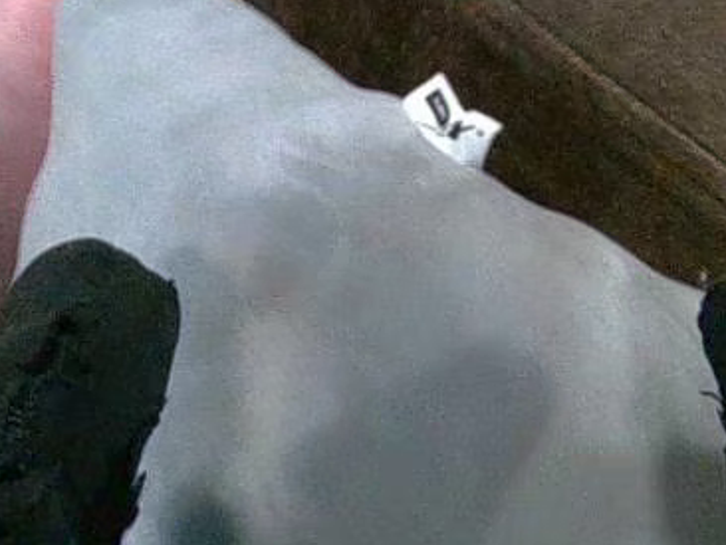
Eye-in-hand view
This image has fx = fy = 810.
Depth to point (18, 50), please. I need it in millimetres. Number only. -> 229
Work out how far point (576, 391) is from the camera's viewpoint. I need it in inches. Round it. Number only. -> 5
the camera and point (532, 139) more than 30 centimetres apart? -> no
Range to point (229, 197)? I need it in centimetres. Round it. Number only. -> 16
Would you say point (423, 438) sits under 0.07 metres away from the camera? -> no
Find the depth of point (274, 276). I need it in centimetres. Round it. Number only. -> 15
